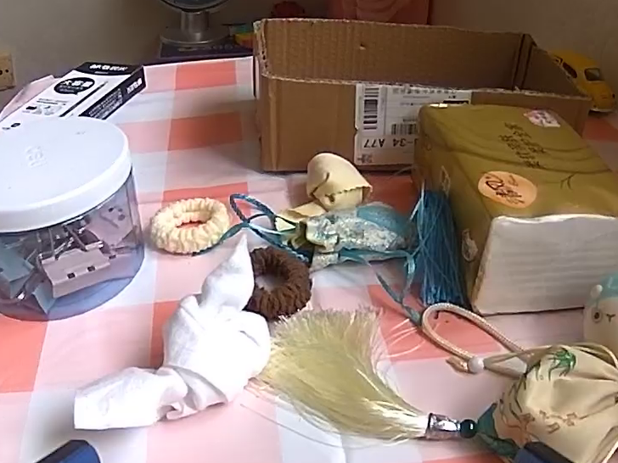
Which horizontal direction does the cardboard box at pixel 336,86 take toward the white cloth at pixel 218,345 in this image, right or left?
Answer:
left
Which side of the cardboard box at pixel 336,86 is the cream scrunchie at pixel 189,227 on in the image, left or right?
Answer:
left
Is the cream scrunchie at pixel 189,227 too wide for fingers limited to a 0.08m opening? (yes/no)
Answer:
No.
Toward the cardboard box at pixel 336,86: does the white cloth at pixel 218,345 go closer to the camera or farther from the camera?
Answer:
farther
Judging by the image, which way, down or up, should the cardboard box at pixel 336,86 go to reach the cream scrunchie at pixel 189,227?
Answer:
down
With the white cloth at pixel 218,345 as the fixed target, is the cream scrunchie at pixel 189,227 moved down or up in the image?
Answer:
down
